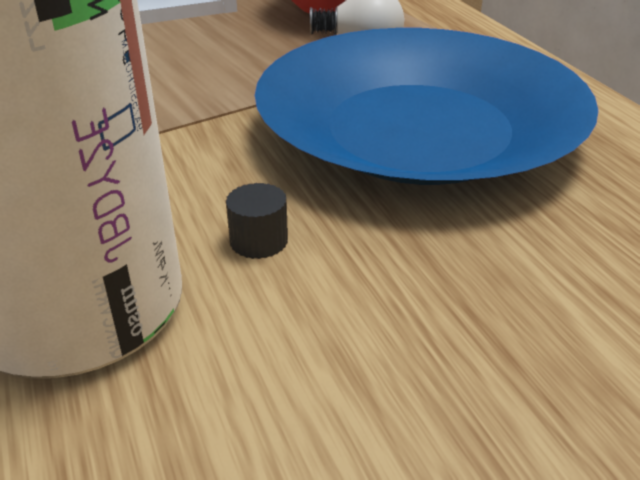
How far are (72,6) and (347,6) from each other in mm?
235

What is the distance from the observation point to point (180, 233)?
9.93 inches

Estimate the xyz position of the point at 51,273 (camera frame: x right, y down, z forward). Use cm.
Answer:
(-6.5, 0.8, 17.3)

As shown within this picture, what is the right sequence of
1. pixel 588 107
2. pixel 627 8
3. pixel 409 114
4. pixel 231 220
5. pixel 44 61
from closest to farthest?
1. pixel 44 61
2. pixel 231 220
3. pixel 588 107
4. pixel 409 114
5. pixel 627 8

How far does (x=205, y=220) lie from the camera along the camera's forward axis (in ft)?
0.85

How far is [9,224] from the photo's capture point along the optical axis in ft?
0.53

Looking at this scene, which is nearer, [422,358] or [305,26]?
[422,358]

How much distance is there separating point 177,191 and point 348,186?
66 millimetres

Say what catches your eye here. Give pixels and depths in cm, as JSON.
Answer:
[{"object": "cap", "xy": [257, 220], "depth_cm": 23.1}, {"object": "bulb", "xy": [358, 16], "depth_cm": 35.4}]

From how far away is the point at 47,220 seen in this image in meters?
0.17

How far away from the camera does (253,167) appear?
287mm

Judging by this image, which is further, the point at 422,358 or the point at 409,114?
the point at 409,114

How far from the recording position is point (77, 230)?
0.557ft

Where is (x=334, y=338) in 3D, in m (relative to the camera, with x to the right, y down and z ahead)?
(0.004, 0.029, 0.211)

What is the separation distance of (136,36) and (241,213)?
0.08 m

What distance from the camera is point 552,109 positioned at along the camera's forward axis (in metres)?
0.30

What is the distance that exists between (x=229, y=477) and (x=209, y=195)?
0.410ft

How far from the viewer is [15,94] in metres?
0.15
